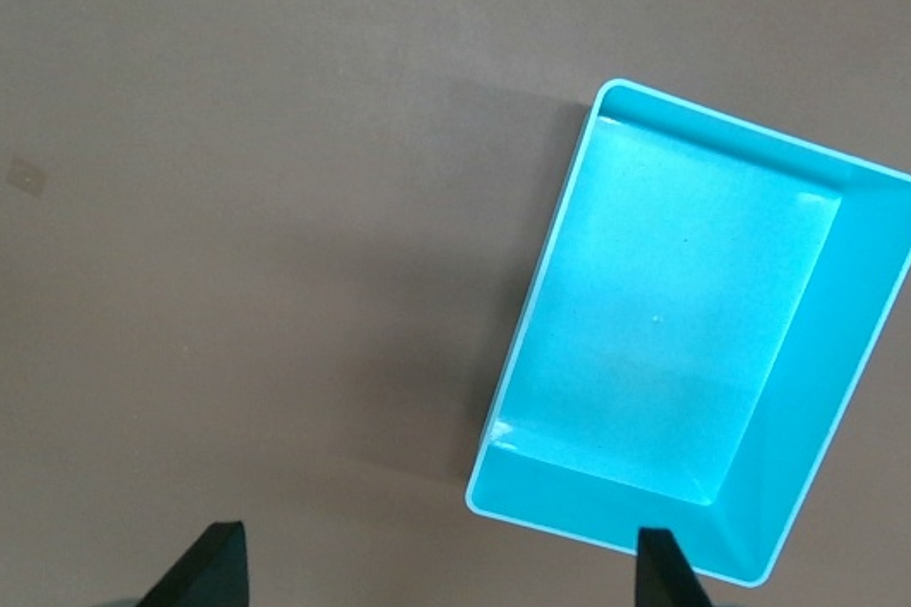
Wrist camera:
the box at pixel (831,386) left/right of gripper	right
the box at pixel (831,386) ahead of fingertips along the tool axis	32.5 centimetres
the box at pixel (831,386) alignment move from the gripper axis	26.8 centimetres right, 4.1 centimetres down
